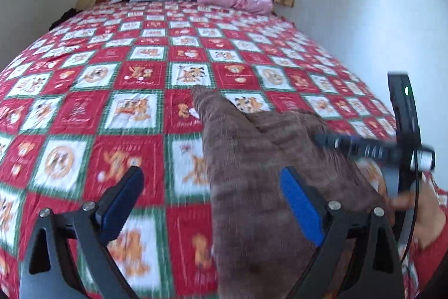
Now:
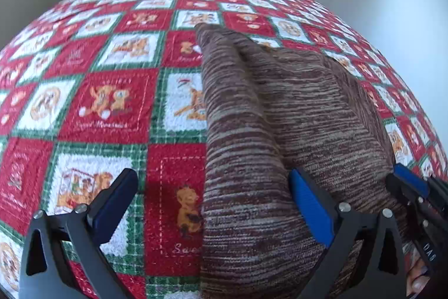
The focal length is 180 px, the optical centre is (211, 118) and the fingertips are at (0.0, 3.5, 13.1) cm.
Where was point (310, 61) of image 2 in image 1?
[289, 122]
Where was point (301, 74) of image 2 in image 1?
[280, 140]
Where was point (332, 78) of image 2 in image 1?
[308, 139]
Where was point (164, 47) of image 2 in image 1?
[163, 111]
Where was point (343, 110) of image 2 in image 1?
[315, 168]
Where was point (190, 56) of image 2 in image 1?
[187, 121]
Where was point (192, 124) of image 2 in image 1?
[197, 189]
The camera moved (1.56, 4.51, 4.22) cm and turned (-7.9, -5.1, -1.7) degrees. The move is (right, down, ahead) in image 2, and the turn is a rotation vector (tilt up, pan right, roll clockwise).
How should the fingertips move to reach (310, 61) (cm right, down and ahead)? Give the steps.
Match in image 1: (289, 122)
Lens distortion: too large to triangulate
Depth: about 17.6 cm
Right of the camera: about 11.4 cm
Down from the camera: about -6.4 cm
From the fingertips = (right, down, depth) - fingertips = (11.4, -6.4, 17.6) - (0.0, 3.5, 13.1) = (11.4, -9.9, 4.5) cm
Between the fingers? no
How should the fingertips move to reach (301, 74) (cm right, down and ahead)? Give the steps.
Match in image 1: (280, 140)
Lens distortion: too large to triangulate
Depth: about 16.3 cm
Right of the camera: about 9.2 cm
Down from the camera: about -4.4 cm
From the fingertips = (right, down, depth) - fingertips = (9.2, -4.4, 16.3) - (0.0, 3.5, 13.1) = (9.2, -7.9, 3.2) cm
Between the fingers? no
